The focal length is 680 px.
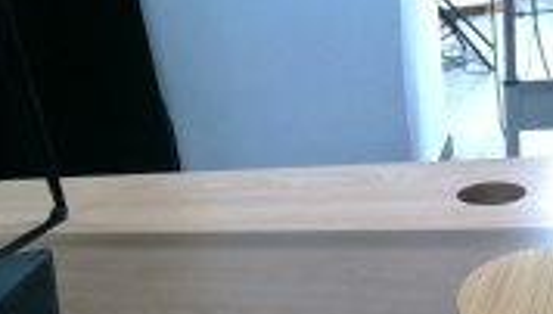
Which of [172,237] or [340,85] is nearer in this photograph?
[172,237]

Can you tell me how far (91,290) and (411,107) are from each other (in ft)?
5.73

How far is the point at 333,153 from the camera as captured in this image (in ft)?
6.83

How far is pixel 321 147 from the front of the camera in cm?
208.5

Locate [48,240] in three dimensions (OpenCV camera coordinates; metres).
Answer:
(-0.193, 0.072, 0.575)

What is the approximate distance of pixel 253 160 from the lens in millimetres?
2141

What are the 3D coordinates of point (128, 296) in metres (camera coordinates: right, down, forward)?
(-0.099, 0.094, 0.449)

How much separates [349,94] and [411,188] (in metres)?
1.48

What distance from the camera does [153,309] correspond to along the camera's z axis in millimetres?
427

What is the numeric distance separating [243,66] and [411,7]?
0.55 metres

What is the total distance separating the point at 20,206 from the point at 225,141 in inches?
58.20

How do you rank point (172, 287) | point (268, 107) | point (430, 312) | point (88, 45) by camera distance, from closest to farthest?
point (430, 312) → point (172, 287) → point (88, 45) → point (268, 107)

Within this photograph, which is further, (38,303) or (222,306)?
(222,306)

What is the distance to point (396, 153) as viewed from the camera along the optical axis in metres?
2.05

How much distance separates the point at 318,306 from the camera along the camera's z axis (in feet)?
1.30

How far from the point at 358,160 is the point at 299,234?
158.6cm

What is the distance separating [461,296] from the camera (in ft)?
0.61

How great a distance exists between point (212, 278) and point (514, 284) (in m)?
0.30

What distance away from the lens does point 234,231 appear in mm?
535

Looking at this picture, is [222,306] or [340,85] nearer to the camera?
[222,306]

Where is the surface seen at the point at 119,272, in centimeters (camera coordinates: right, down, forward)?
(-11.4, 8.4, 49.0)

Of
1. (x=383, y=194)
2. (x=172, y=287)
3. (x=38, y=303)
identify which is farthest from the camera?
(x=383, y=194)

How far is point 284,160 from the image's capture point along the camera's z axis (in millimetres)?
2120
